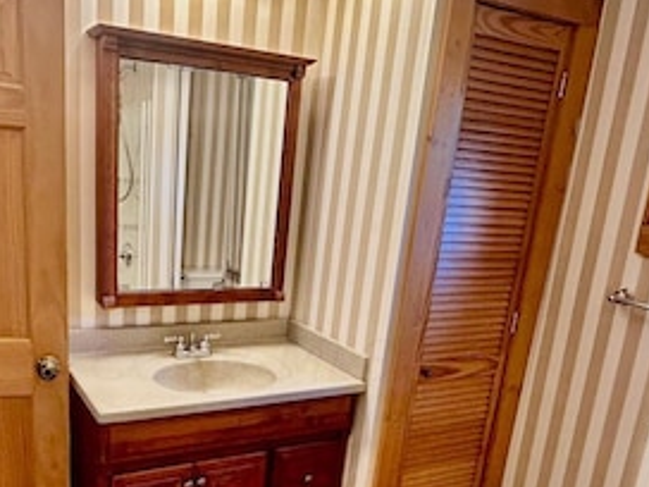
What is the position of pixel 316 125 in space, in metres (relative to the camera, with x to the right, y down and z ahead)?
(-0.05, -0.41, 2.40)

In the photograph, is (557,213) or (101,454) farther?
(557,213)

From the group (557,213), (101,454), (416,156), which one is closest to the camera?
(101,454)

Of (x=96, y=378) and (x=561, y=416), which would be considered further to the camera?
(x=561, y=416)

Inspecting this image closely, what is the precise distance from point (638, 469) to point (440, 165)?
46.5 inches

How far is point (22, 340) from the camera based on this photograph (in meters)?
1.70

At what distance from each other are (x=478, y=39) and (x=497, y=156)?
1.18 feet

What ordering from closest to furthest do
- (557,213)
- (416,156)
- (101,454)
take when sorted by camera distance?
1. (101,454)
2. (416,156)
3. (557,213)

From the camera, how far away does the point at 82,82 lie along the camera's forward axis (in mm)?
1977

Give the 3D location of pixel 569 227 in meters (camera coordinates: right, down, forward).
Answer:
(0.83, -0.02, 2.32)

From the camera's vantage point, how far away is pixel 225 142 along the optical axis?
7.35 ft

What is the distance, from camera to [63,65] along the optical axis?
1697 mm

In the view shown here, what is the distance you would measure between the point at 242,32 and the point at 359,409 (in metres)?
1.37

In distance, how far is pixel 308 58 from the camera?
235 centimetres

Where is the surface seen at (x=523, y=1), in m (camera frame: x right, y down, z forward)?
(0.57, -0.69, 2.10)

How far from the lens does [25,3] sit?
5.42 ft

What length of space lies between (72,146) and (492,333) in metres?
1.59

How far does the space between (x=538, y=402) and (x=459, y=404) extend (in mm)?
328

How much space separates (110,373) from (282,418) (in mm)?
591

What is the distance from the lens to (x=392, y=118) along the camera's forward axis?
205cm

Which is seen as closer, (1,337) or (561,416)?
(1,337)

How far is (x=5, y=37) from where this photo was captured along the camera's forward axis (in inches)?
64.6

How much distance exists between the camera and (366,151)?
2.15 meters
